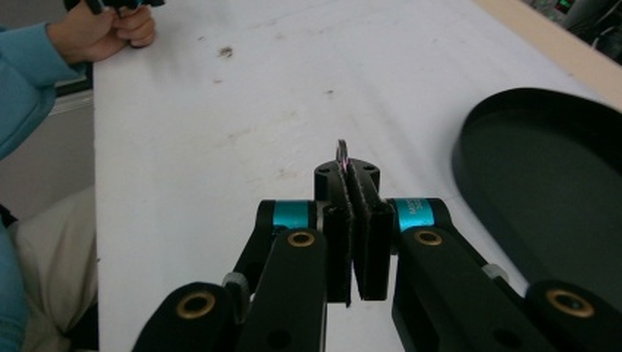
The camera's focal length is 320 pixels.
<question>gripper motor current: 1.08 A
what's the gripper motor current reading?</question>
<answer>the gripper motor current is 1.08 A.</answer>
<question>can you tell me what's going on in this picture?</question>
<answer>a black gripper with blue-green bands is reaching over a white tabletop that has a few dirty marks on it. there's a dark rounded tray on the right. someone in a blue top is sitting at the left with a hand near the top of the view.</answer>
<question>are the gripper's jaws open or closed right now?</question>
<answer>they're closed, or very nearly closed.</answer>
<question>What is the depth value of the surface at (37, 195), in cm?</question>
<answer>109.5 cm</answer>
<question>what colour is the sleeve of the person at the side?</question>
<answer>light blue, kind of teal</answer>
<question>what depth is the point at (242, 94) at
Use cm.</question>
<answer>36.4 cm</answer>
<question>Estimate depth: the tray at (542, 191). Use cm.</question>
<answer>26.9 cm</answer>
